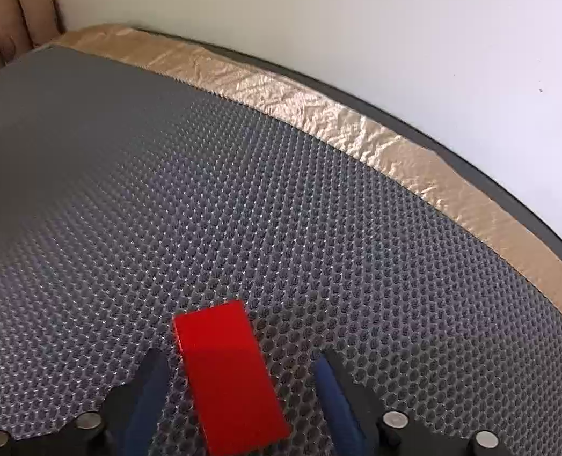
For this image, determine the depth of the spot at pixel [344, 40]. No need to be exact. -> 28 centimetres
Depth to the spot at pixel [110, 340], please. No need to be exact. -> 13 centimetres
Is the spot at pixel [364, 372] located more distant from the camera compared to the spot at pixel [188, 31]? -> Nope
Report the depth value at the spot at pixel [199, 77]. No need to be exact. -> 30 centimetres
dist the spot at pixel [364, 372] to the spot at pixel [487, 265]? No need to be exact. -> 11 centimetres
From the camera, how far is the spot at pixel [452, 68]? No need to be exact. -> 23 centimetres
